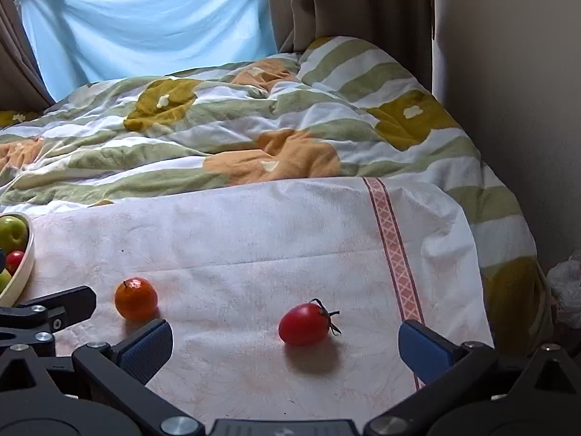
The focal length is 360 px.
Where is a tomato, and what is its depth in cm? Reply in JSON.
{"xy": [305, 324], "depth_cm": 24.0}
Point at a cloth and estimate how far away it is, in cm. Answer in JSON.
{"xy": [159, 10], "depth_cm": 121.8}
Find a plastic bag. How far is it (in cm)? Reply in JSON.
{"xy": [575, 279], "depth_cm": 51.7}
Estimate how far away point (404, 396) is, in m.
0.21
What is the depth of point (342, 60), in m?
0.97
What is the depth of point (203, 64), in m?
1.39
